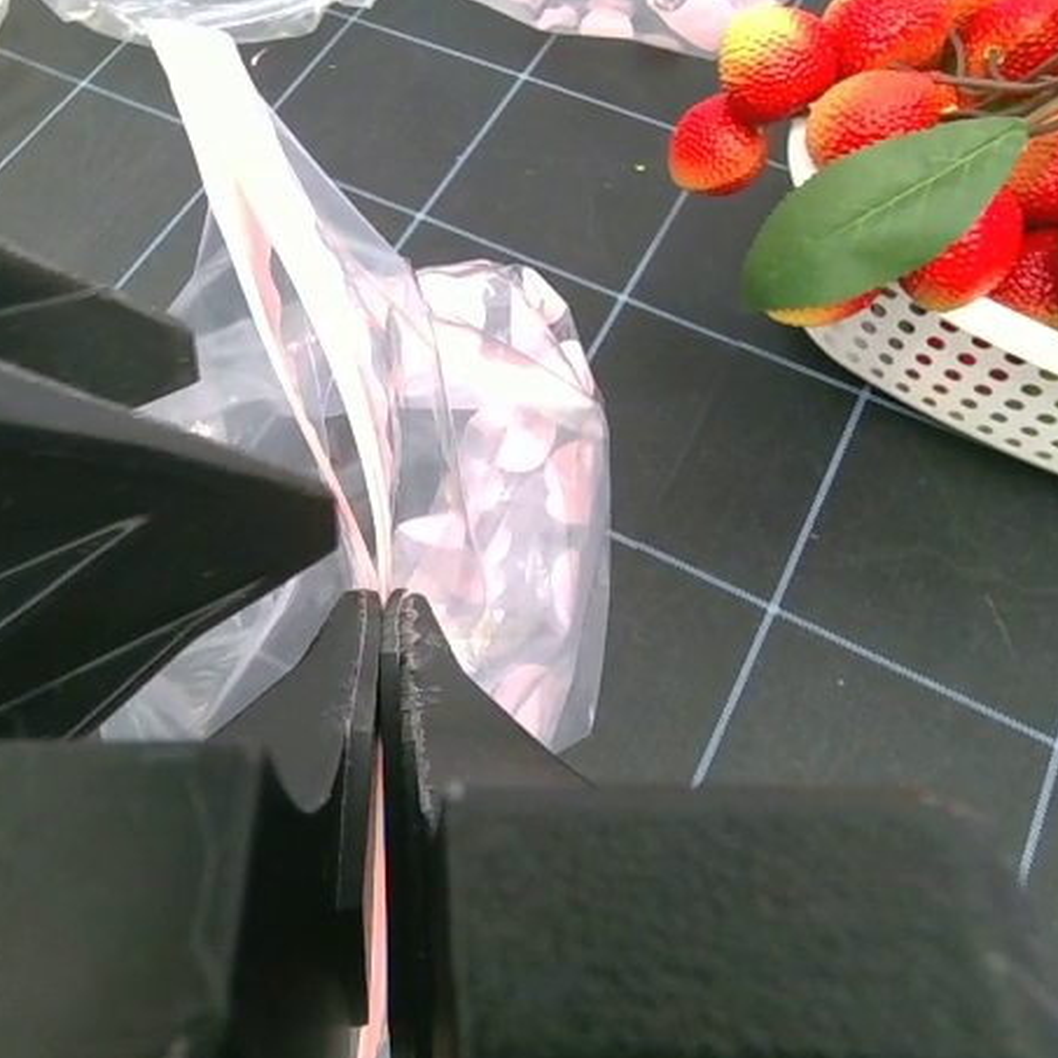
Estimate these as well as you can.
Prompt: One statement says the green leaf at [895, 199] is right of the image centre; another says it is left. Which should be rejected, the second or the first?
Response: the second

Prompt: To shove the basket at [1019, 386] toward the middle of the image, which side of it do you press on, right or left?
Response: right

